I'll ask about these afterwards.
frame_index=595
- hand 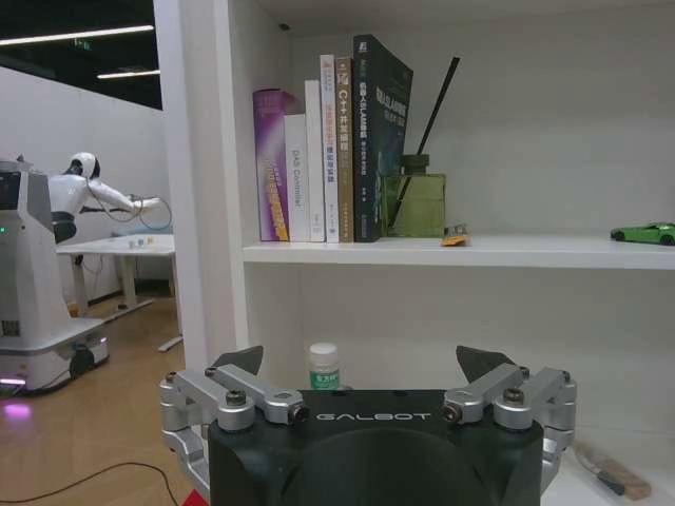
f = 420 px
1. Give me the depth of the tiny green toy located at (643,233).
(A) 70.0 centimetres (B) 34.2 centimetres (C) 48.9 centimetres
(C) 48.9 centimetres
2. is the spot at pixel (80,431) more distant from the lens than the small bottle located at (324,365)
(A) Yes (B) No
(A) Yes
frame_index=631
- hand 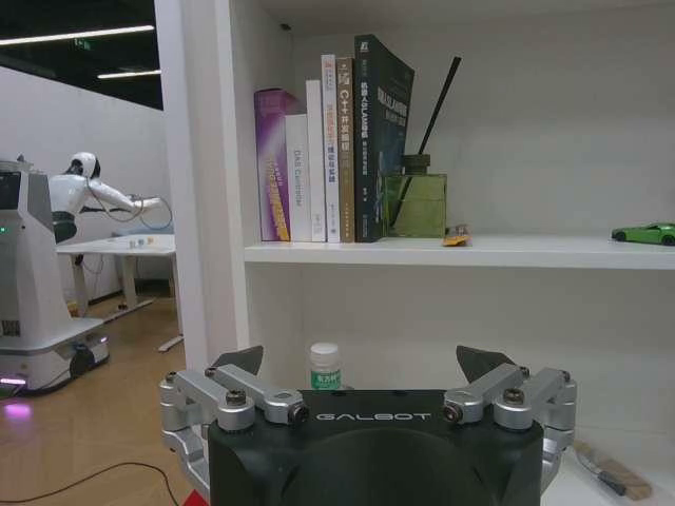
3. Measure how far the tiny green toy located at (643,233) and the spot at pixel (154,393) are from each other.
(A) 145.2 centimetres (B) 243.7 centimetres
(B) 243.7 centimetres
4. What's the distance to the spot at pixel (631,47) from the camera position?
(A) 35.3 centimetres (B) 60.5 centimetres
(B) 60.5 centimetres
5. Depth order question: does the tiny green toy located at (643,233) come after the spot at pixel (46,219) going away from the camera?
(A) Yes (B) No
(B) No
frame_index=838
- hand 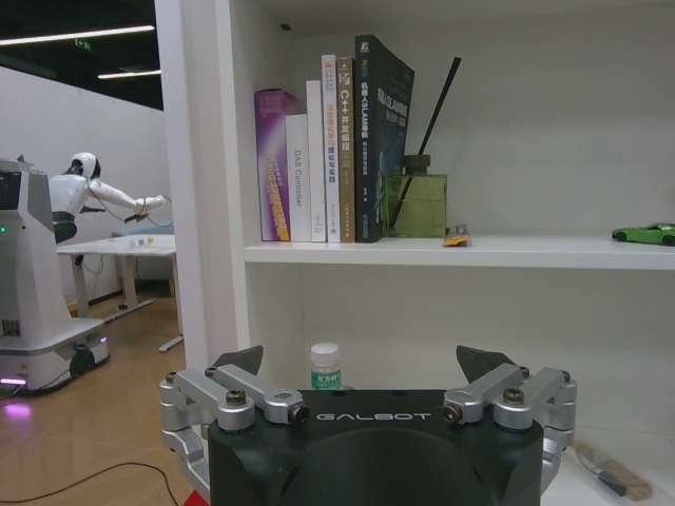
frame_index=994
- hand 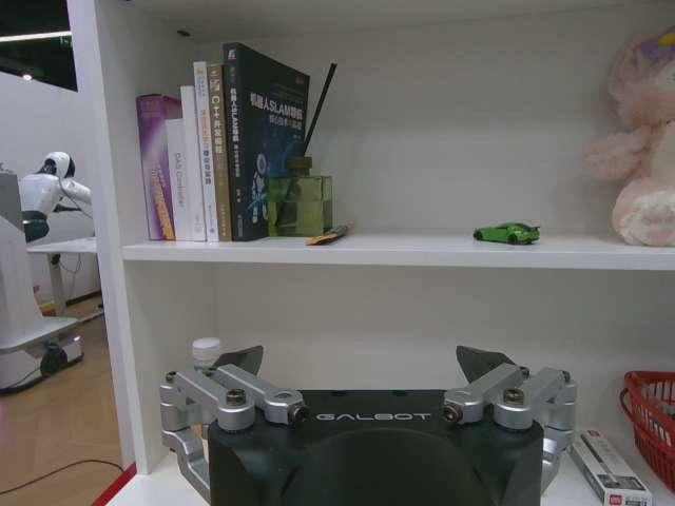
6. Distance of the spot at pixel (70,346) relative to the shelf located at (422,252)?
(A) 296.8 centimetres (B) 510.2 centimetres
(A) 296.8 centimetres
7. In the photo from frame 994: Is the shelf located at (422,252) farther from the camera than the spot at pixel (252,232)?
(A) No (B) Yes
(A) No
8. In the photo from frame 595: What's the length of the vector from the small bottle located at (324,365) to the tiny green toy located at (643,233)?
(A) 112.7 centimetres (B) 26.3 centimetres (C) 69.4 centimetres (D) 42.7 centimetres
(D) 42.7 centimetres
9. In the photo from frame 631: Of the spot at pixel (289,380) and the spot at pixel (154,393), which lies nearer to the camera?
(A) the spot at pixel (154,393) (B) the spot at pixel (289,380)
(B) the spot at pixel (289,380)
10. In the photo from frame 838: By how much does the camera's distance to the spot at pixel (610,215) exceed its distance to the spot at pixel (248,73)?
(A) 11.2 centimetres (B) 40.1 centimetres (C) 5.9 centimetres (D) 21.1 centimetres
(A) 11.2 centimetres
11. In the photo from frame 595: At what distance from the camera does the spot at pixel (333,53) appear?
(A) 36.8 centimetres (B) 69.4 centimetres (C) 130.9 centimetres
(B) 69.4 centimetres
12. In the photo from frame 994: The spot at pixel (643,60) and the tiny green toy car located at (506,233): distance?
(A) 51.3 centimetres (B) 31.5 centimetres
(B) 31.5 centimetres
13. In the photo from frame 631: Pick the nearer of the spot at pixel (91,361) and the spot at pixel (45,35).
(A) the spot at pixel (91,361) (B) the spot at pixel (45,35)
(A) the spot at pixel (91,361)
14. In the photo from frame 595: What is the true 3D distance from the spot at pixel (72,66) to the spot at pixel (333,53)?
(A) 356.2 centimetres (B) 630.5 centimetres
(B) 630.5 centimetres
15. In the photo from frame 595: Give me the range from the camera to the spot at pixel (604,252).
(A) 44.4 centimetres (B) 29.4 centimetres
(A) 44.4 centimetres
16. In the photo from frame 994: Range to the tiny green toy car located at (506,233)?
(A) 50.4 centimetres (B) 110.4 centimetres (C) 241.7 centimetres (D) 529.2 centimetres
(A) 50.4 centimetres
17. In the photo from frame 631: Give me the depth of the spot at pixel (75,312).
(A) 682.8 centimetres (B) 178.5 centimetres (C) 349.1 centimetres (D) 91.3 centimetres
(C) 349.1 centimetres
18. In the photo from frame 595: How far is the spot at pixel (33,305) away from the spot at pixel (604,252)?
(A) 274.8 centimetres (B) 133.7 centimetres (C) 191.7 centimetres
(A) 274.8 centimetres
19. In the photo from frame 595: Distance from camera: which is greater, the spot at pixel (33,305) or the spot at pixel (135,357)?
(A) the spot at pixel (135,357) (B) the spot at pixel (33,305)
(A) the spot at pixel (135,357)
